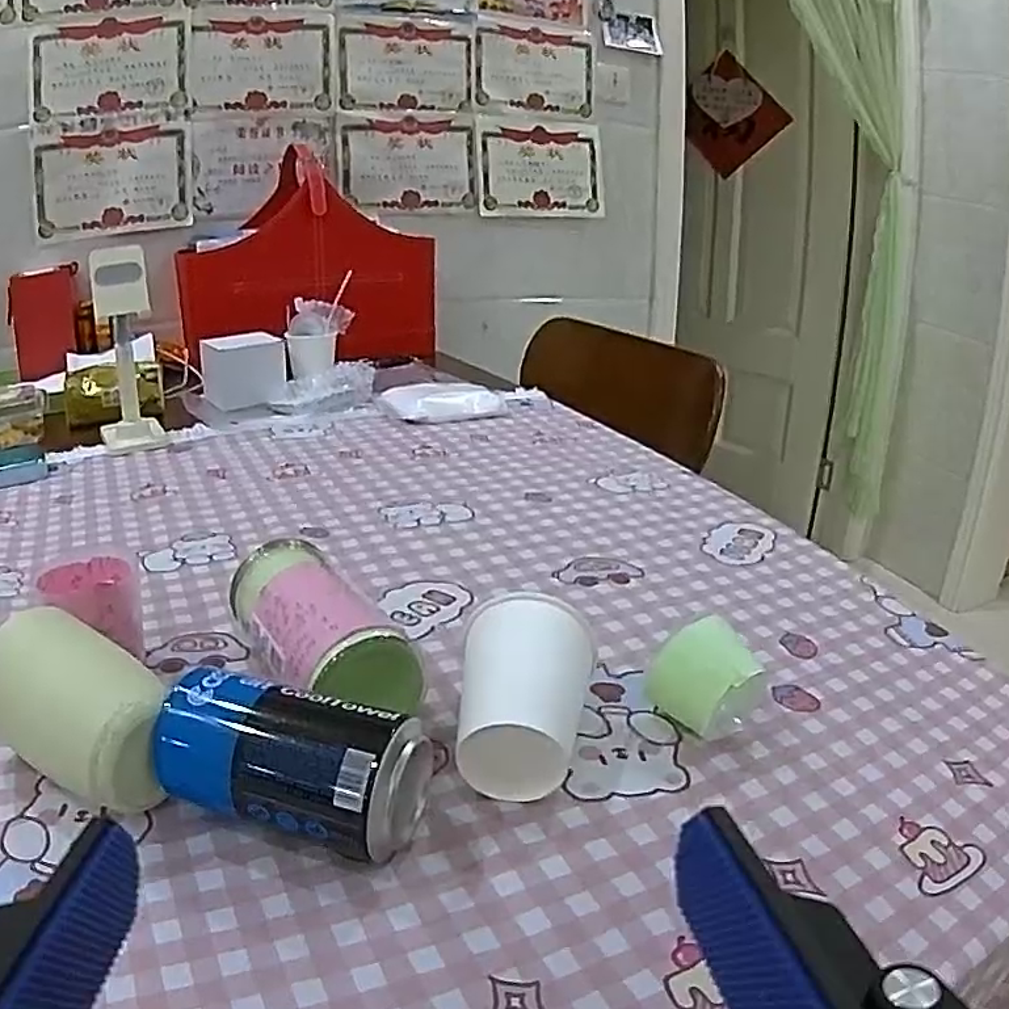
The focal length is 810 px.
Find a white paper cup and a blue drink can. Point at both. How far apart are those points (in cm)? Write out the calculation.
White paper cup: at (530, 646), depth: about 39.4 cm
Blue drink can: at (327, 770), depth: about 32.2 cm
Gap in the image plane: about 10.4 cm
Depth gap = 39.4 - 32.2 = 7.2 cm
Straight-line distance = sqrt(gap in the image plane^2 + depth gap^2) = sqrt(10.4^2 + 7.2^2) = 12.6 cm
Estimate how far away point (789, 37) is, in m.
1.78
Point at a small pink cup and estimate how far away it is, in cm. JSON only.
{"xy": [101, 587], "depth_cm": 43.9}
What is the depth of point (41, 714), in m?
0.35
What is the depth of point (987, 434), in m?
1.80
